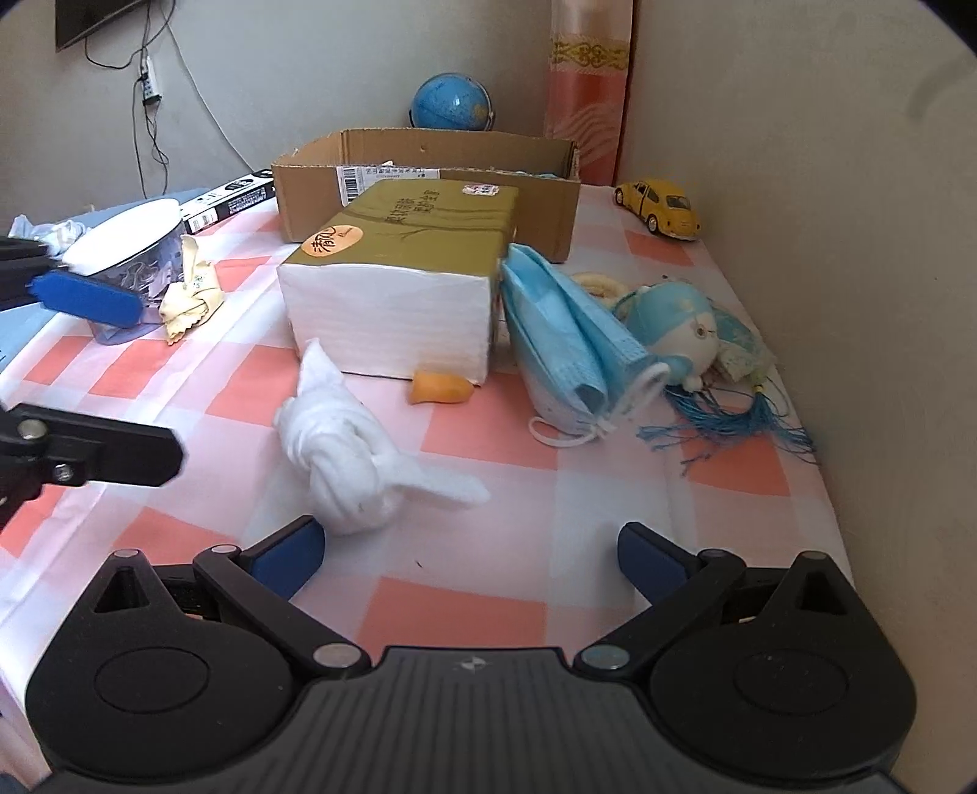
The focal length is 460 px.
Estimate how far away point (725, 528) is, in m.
0.16
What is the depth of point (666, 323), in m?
0.20
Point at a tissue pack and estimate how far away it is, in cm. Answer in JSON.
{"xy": [397, 287], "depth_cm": 18.0}
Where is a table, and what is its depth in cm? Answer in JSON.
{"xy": [464, 611], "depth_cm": 13.6}
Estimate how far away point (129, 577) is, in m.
0.07
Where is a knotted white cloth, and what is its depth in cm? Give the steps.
Pixel: (352, 455)
Edges: (316, 516), (388, 432)
Size in pixels = sqrt((388 - 316)^2 + (516 - 432)^2) = 111 px
True size ≈ 3.6 cm
Distance from the camera = focal length * true size / size in pixels = 460 * 3.6 / 111 = 14.9 cm
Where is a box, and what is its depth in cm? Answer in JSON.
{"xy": [428, 170], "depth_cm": 27.1}
